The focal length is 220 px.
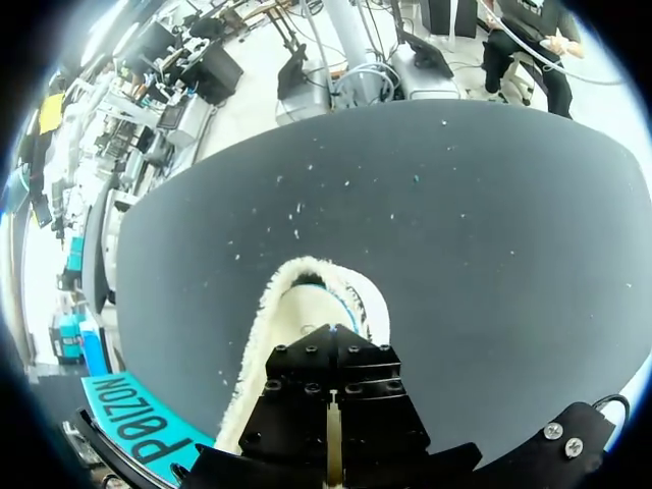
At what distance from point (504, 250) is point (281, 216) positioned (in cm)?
18.0

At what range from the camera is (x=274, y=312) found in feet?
0.390

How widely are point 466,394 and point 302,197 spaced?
0.683 feet

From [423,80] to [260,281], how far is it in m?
0.925

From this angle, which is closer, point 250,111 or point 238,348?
point 238,348

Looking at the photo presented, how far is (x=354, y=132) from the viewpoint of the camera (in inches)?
6.67

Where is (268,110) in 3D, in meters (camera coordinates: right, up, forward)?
(-0.442, 0.979, 1.228)

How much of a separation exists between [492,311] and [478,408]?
0.270 feet

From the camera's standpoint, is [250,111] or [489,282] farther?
[250,111]

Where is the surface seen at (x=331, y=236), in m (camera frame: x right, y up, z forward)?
(0.000, 0.010, 0.161)

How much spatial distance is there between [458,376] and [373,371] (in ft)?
0.317

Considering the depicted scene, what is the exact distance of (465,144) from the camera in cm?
13.8

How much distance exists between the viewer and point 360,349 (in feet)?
0.284

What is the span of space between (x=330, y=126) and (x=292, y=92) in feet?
2.784

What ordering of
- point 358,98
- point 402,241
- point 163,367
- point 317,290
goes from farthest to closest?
point 358,98 > point 163,367 > point 402,241 > point 317,290

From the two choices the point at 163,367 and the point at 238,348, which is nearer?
the point at 238,348

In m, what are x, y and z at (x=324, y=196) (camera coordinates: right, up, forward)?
(-0.006, 0.044, 0.168)

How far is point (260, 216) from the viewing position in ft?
0.607

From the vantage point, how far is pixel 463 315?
0.407 feet

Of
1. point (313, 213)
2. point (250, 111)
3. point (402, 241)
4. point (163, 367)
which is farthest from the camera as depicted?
point (250, 111)

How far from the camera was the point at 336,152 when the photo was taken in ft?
0.562

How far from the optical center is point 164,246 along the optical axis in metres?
0.239

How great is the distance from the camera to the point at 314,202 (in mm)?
170
